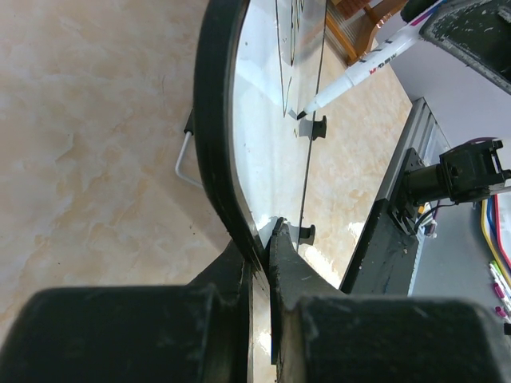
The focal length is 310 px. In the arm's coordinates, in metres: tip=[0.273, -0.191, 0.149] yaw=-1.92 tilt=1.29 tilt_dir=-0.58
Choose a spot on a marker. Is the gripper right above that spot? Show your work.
Marker: at (407, 36)
Going straight down, the gripper lands at: (159, 261)
Error right in the image ≈ 0.040 m
Error up in the image ≈ 0.092 m
Image right, in the arm's axes = (cos(yaw), sin(yaw)) = (cos(-1.92), sin(-1.92)) = (-0.342, -0.940)
Image up, in the arm's axes = (-sin(yaw), cos(yaw)) = (0.940, -0.342)
Move = error right × image right + error up × image up = 0.040 × (-0.342, -0.940) + 0.092 × (0.940, -0.342) = (0.073, -0.069) m
Target = tip + move = (0.273, -0.191) + (0.073, -0.069) = (0.346, -0.260) m
Distance to move = √(0.073² + (-0.069)²) = 0.100 m
Lined up (within 0.02 m)? 0.100 ≥ 0.02, so no
